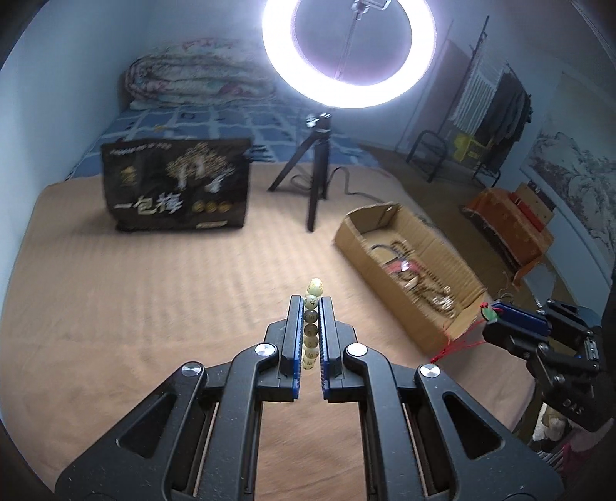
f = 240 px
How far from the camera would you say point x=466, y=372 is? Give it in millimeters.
284 millimeters
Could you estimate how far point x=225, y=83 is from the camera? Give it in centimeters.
81.5 centimeters
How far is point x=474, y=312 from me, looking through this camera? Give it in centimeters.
30.4 centimeters
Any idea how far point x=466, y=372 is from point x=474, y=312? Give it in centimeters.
10.5 centimeters
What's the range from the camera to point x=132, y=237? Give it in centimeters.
30.0 centimeters
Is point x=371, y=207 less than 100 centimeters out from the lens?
Yes
